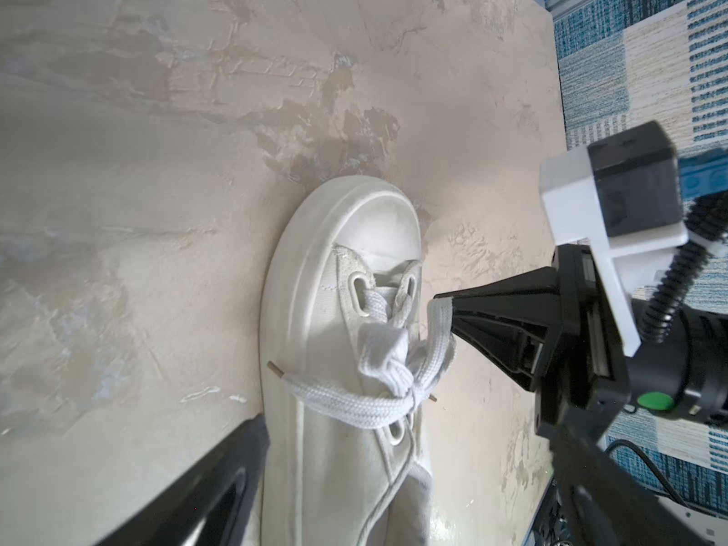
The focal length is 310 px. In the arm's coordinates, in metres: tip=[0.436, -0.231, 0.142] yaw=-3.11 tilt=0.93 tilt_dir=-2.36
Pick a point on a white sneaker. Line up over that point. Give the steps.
White sneaker: pixel (351, 374)
Where the gripper would land: (294, 390)
Gap right in the picture ≈ 0.024 m
Gap up in the picture ≈ 0.005 m
Picture right, in the arm's axes = (cos(yaw), sin(yaw)) = (cos(-3.11), sin(-3.11)) = (-1.000, -0.032)
Picture up, in the arm's axes = (-sin(yaw), cos(yaw)) = (0.032, -1.000)
Move = gap right × picture right + gap up × picture up = 0.024 × (-1.000, -0.032) + 0.005 × (0.032, -1.000) = (-0.024, -0.006) m
Goal = tip + move = (0.436, -0.231) + (-0.024, -0.006) = (0.412, -0.237) m
Length of the move = √((-0.024)² + (-0.006)²) = 0.025 m
Lined up already (within 0.02 m)? 0.025 ≥ 0.02, so no
